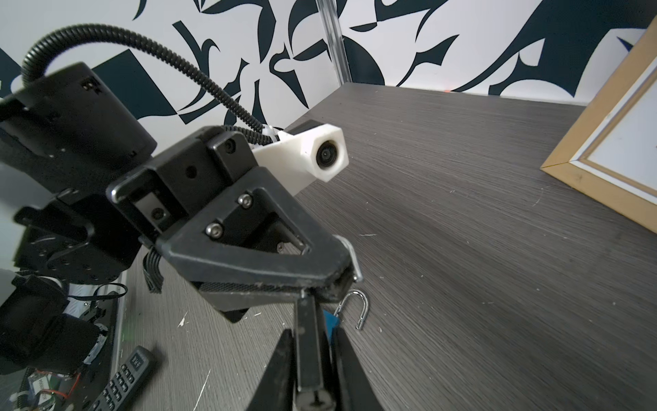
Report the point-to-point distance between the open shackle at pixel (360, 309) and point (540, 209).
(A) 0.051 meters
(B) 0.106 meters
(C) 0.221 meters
(C) 0.221 meters
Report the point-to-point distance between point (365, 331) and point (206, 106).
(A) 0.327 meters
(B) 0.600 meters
(B) 0.600 meters
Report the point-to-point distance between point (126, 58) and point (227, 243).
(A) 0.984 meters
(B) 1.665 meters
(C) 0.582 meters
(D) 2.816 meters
(C) 0.582 meters
